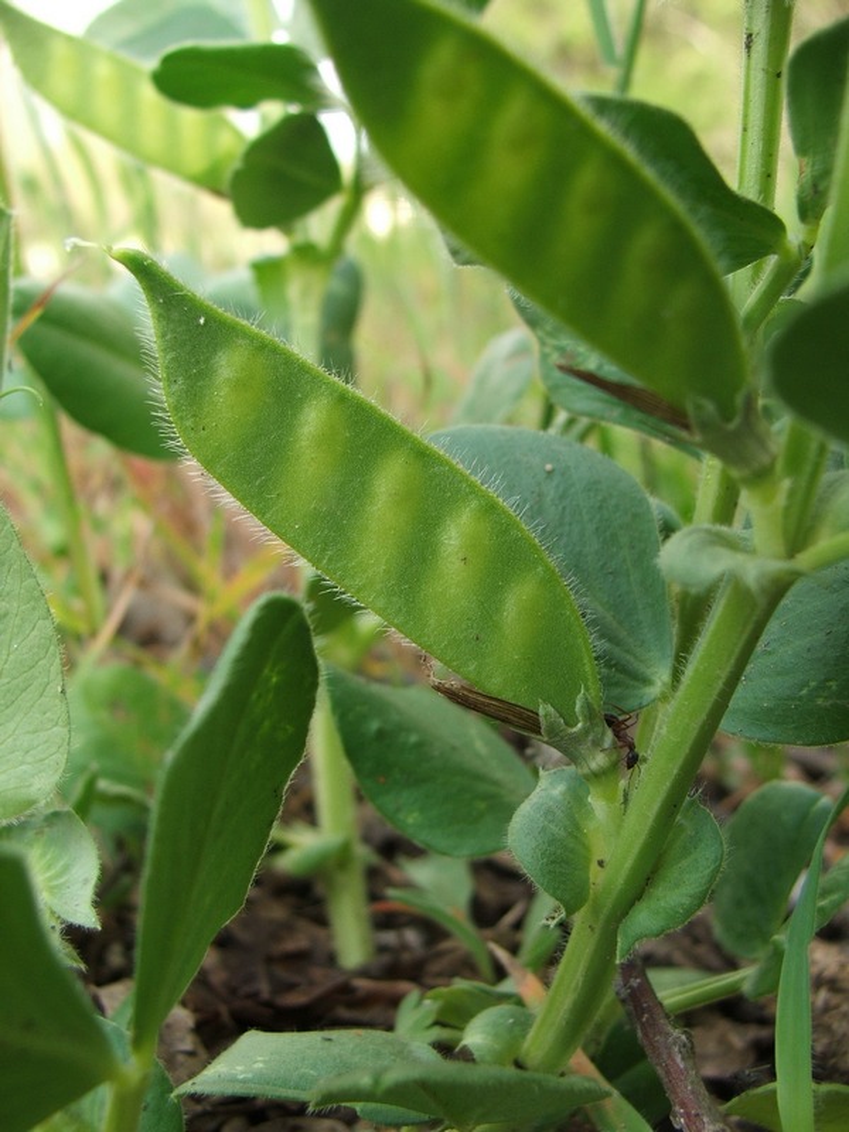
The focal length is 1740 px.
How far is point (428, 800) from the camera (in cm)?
15.3
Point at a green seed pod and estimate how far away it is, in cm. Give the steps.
Position in the image: (367, 504)
Opposite edges: (112, 253), (596, 699)
Apparent size = sqrt((596 - 112)^2 + (699 - 253)^2) = 658 px
True size ≈ 4.7 cm
Depth = focal length * true size / apparent size = 1740 * 4.7 / 658 = 12.4 cm
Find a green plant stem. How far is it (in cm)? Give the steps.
Position in the image: (650, 819)
Opposite edges: (539, 1070), (777, 578)
Apparent size = sqrt((777 - 539)^2 + (1070 - 578)^2) = 547 px
True size ≈ 3.8 cm
Depth = focal length * true size / apparent size = 1740 * 3.8 / 547 = 12.1 cm
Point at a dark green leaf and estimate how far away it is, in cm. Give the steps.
Position in the image: (220, 798)
Opposite edges: (139, 1044), (287, 599)
Apparent size = sqrt((287 - 139)^2 + (1044 - 599)^2) = 469 px
True size ≈ 3.0 cm
Depth = focal length * true size / apparent size = 1740 * 3.0 / 469 = 11.1 cm
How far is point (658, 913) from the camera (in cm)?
11.9
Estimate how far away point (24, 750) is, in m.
0.124
